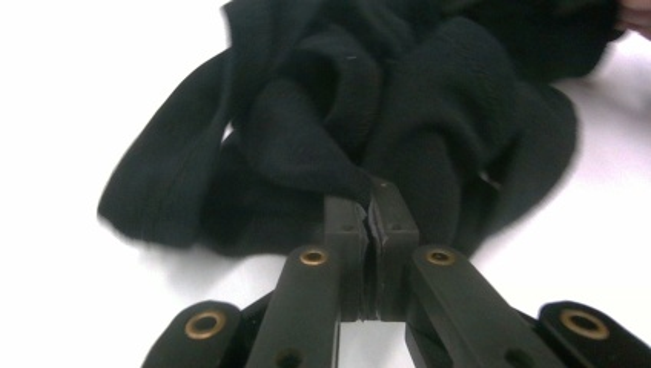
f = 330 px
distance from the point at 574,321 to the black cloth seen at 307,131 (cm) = 9
